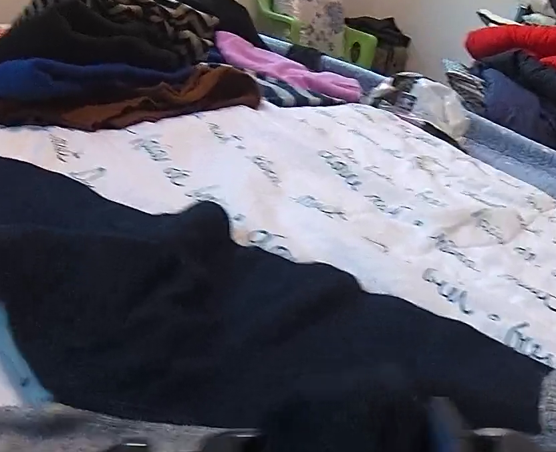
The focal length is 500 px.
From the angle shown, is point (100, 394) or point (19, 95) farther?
point (19, 95)

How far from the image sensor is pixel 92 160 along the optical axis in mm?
334

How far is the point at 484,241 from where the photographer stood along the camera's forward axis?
35.5cm

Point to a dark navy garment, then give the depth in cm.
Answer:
(140, 312), 17.4 cm

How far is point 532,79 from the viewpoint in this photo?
1.449 m

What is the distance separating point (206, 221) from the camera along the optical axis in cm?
25.0

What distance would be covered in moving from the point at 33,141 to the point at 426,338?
315mm

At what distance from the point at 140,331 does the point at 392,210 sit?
0.239m

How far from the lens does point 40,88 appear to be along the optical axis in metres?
0.382

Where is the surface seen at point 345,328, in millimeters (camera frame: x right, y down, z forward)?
(28, 44, 210)

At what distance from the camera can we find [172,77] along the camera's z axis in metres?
0.483

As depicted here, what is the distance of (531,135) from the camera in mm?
1419

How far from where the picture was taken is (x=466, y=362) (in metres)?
0.201

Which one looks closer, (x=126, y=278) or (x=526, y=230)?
(x=126, y=278)

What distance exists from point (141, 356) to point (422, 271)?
7.06 inches

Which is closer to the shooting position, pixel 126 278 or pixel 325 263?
pixel 126 278

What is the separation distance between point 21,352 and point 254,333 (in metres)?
0.091

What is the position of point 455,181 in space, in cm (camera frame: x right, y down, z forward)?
(17.6, -4.7, 48.1)
